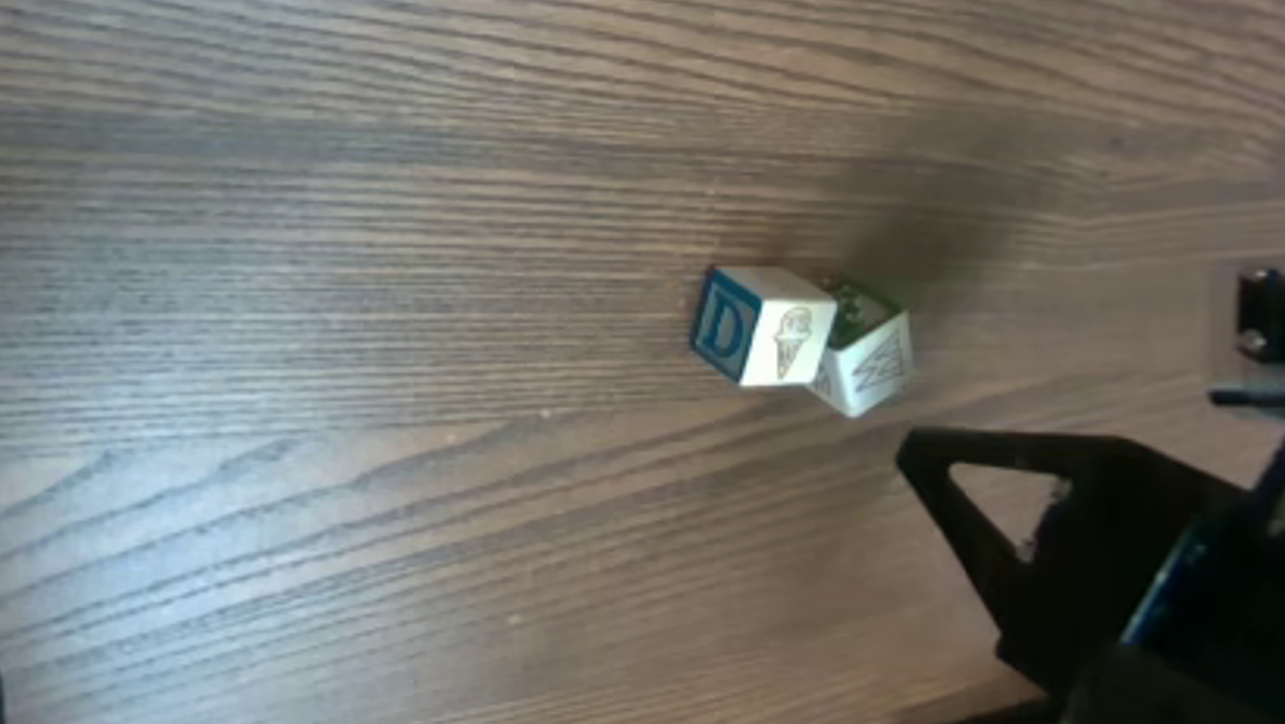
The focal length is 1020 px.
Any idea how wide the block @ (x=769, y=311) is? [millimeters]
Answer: 40
